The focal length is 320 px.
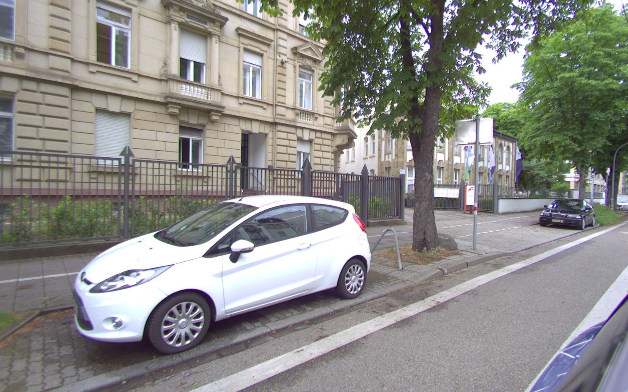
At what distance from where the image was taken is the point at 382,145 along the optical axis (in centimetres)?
3112

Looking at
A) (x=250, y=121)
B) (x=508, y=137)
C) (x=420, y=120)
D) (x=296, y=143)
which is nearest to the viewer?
(x=420, y=120)

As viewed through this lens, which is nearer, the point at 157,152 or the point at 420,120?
the point at 420,120

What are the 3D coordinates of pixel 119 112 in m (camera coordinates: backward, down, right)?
(-12.42, -2.94, -7.28)

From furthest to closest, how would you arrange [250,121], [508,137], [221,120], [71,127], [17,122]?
[508,137]
[250,121]
[221,120]
[71,127]
[17,122]

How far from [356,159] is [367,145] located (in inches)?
102

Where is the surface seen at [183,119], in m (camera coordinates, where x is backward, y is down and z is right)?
(-13.78, -2.96, -5.38)

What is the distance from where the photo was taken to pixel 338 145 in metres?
21.0

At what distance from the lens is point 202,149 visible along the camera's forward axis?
14.6m

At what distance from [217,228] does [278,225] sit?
4.60 feet

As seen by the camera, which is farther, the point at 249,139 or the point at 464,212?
the point at 464,212

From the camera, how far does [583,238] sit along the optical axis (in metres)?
11.4

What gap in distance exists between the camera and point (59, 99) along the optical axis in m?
10.9

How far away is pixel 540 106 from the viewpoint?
67.1 feet

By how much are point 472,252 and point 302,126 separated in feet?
38.4

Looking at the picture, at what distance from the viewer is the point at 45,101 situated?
10.7m

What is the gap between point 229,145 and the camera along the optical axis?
49.8 feet

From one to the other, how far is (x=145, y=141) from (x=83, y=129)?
6.68ft

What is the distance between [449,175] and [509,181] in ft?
51.7

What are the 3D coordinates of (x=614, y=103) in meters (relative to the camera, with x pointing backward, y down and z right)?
(-19.82, -5.24, 18.59)

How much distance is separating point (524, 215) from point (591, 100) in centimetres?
746

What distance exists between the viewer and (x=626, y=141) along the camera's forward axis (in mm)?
26466

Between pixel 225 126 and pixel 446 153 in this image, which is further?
pixel 446 153
